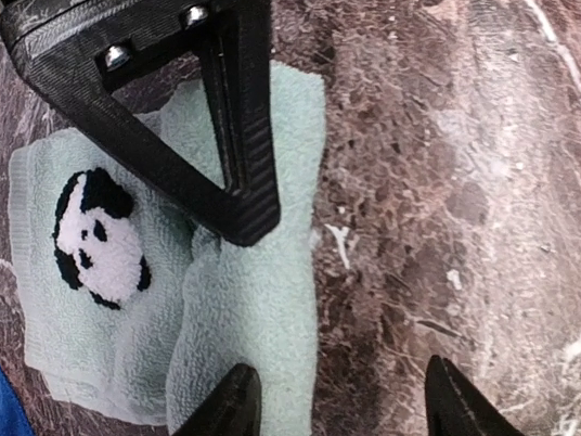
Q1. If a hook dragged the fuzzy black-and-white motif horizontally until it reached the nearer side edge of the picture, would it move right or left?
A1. left

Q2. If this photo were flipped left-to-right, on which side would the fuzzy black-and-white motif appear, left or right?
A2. right

